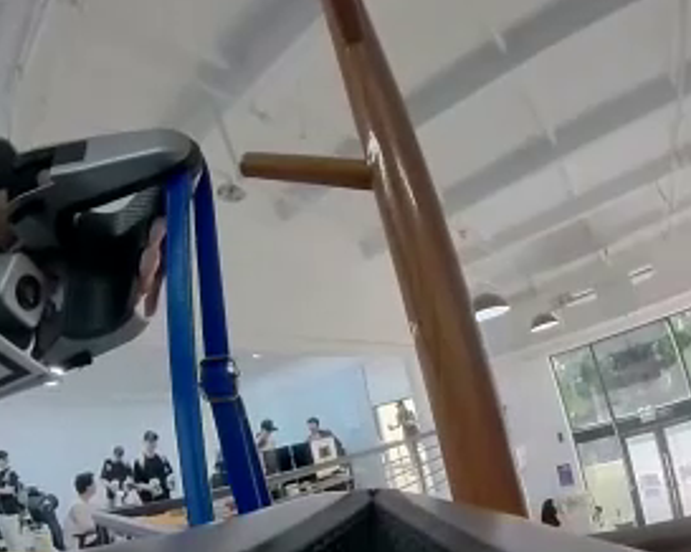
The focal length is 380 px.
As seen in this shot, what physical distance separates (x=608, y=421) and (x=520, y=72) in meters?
5.683

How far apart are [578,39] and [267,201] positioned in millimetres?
3306

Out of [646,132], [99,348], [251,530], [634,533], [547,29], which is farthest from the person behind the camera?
[646,132]

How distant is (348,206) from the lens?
4360 mm

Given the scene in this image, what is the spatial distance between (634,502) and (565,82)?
250.49 inches

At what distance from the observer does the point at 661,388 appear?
4870mm

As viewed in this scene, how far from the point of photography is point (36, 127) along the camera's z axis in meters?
2.305

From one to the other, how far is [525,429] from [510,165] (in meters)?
4.449

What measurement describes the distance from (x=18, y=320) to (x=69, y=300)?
35 mm

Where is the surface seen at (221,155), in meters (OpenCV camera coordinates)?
(-1.079, -1.051, 3.235)

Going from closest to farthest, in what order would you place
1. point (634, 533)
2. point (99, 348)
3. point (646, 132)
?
point (99, 348)
point (634, 533)
point (646, 132)

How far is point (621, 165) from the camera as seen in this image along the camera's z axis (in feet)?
13.117

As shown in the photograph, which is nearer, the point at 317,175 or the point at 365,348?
the point at 317,175

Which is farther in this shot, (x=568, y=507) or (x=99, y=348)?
(x=568, y=507)

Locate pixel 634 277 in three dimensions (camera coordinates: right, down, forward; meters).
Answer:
(4.561, -0.058, 5.133)

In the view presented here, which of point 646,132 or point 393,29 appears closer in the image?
point 393,29

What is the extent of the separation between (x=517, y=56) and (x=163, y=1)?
8.719 ft

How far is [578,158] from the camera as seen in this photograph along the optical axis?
3.880 metres

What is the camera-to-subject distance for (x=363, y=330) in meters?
4.946

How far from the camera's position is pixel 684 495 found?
417.3cm

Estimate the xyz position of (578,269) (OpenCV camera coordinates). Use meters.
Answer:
(3.815, -0.158, 5.645)

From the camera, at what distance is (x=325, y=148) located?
3.537 metres

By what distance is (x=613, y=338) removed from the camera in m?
5.612
